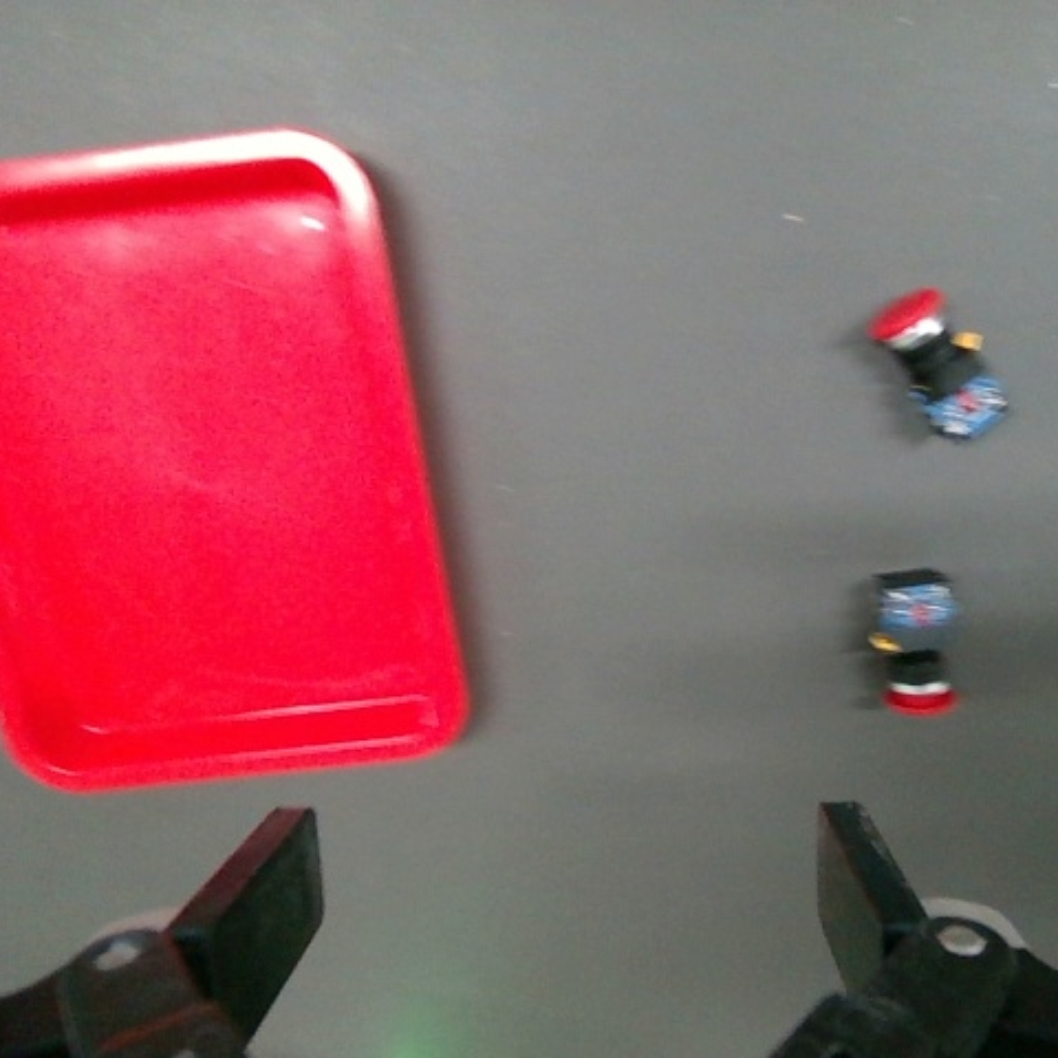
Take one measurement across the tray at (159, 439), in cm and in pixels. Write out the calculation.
Physical size ~ 33.8 cm
Edge pixels: (139, 149), (214, 779)
Size in the image = sqrt((214 - 139)**2 + (779 - 149)**2) = 634 px
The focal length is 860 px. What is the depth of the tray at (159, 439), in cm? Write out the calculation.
Depth = focal length * physical size / size in the image = 860 * 33.8 / 634 = 45.8 cm
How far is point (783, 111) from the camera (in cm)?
42.4
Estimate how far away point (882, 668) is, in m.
0.51
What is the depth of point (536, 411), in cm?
46.3
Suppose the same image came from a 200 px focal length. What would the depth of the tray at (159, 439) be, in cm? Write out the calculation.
Depth = focal length * physical size / size in the image = 200 * 33.8 / 634 = 10.7 cm
